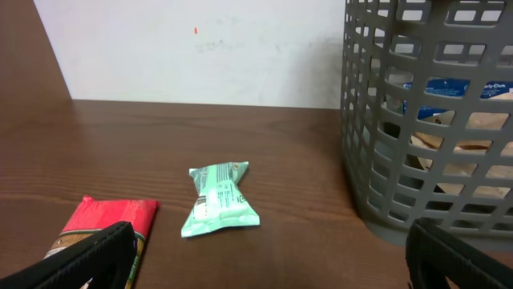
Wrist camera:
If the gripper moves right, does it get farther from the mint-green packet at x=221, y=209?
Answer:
yes
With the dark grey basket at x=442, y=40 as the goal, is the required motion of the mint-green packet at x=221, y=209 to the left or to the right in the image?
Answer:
right
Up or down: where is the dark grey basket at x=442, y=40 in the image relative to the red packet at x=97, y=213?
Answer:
up
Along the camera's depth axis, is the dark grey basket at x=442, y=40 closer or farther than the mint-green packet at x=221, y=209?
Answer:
closer
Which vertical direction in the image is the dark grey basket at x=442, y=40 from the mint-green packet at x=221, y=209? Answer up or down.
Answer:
up
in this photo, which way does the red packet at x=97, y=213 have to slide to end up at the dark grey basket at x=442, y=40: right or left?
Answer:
right
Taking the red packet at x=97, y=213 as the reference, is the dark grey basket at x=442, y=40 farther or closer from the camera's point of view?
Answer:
closer
